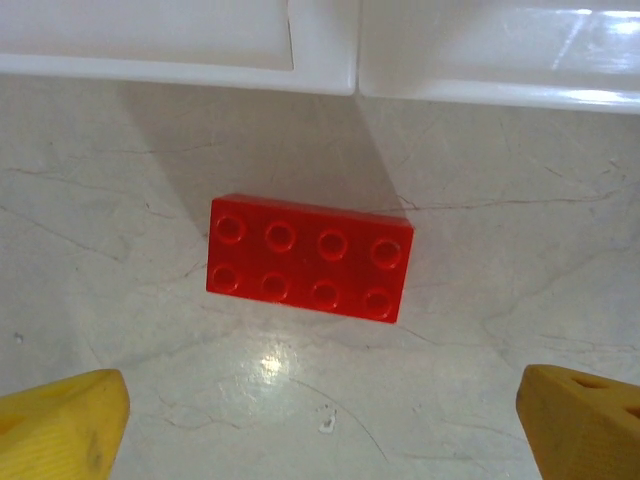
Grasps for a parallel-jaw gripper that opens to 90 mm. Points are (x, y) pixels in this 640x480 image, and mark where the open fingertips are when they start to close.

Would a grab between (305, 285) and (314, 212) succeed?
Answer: No

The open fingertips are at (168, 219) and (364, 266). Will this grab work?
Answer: No

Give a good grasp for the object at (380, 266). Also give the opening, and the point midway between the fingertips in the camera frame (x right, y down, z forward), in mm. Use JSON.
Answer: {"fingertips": [[300, 321], [320, 171]], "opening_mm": 54, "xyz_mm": [-2, 3, 136]}

